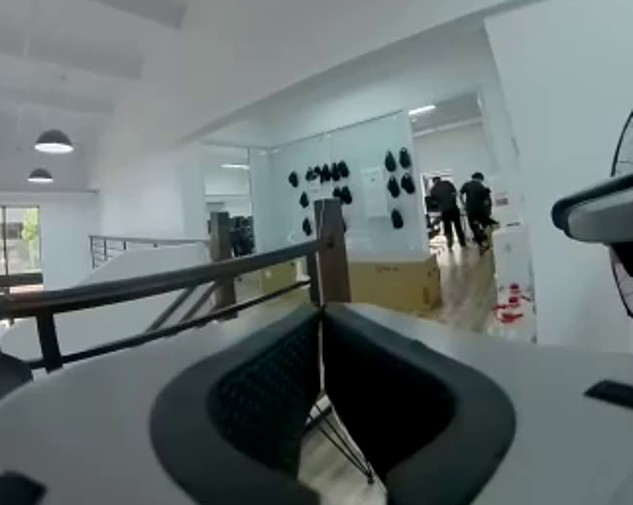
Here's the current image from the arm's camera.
Q1. From where this photo was taken, how far away is the dark railing @ [75, 299] in m? Roughly is fine.
A1. 0.9 m

Q2. I want to know how far pixel [498, 99] is from the camera. Measure in m. Roughly is fine.
A2. 2.7 m

Q3. Camera-to-pixel [429, 85] range in m? Roughly is fine.
A3. 3.1 m

Q4. What's the distance from my viewpoint to pixel [555, 177] in m? Roughly is fine.
A4. 1.2 m

Q5. What's the depth of pixel [179, 209] in this frame in m? Roughly is fine.
A5. 3.5 m

Q6. For pixel [207, 217] and pixel [195, 136], which is farther from the camera?
A6. pixel [207, 217]

